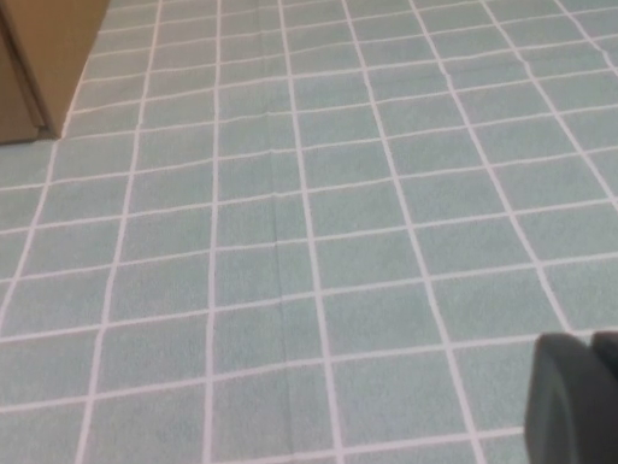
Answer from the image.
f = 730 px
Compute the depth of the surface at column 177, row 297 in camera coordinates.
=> Approx. 12.7 in
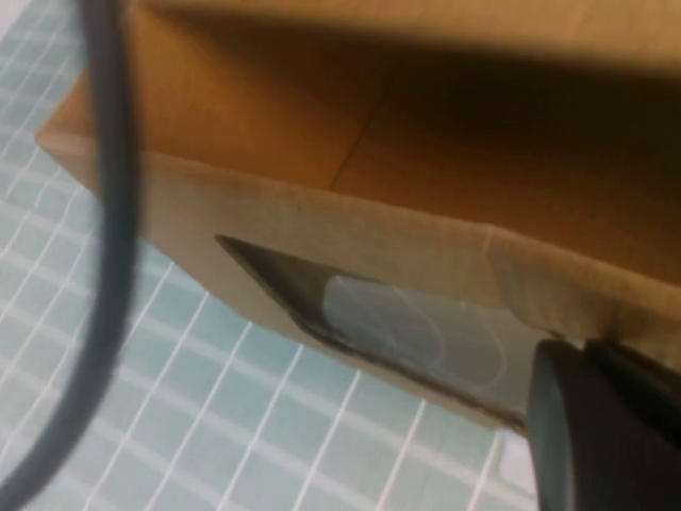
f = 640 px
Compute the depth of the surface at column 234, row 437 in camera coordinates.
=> Approx. 17.0 in
